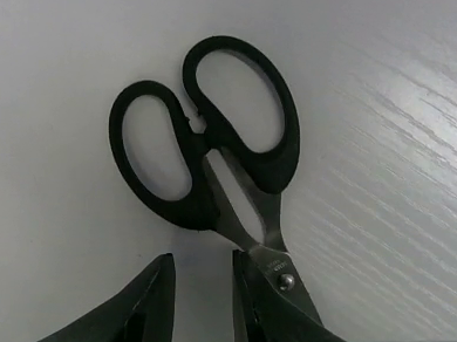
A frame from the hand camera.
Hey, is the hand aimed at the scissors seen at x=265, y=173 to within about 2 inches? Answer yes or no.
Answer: Yes
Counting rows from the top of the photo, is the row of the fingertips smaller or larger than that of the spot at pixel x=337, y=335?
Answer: Smaller
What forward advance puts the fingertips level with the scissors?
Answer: About 0.8 inches
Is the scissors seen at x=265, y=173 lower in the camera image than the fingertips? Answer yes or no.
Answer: No
